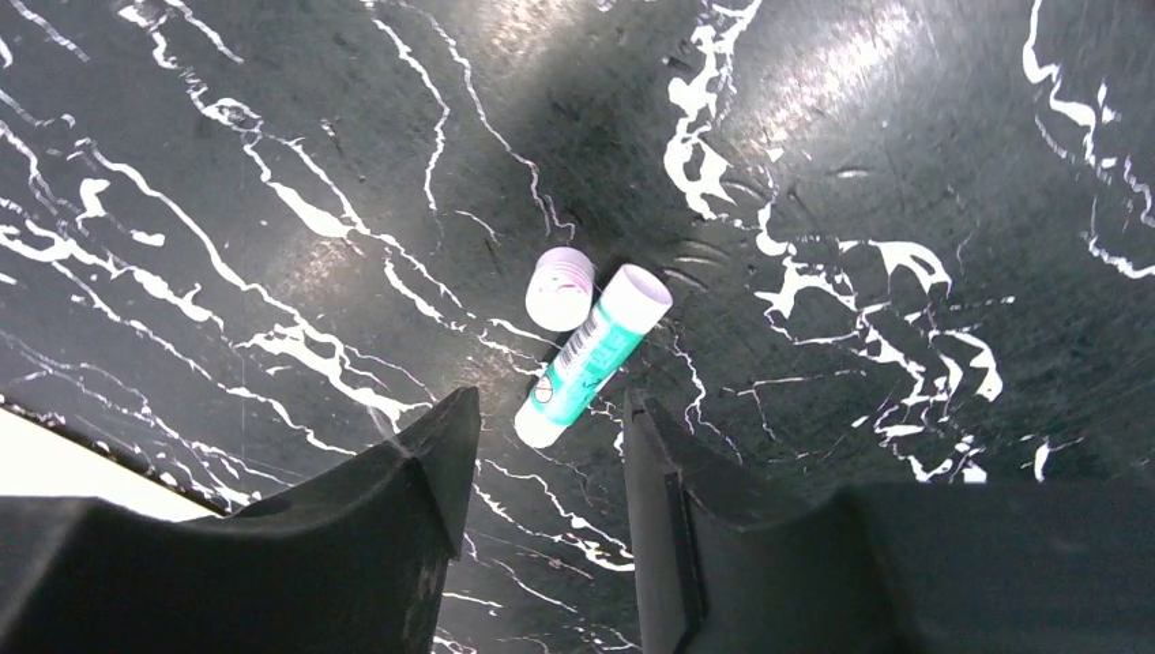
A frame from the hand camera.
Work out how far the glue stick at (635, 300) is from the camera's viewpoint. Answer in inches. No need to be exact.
7 in, roughly.

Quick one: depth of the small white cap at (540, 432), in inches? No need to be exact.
I'd estimate 8 in.

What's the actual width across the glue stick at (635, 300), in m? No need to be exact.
Close to 0.02 m.

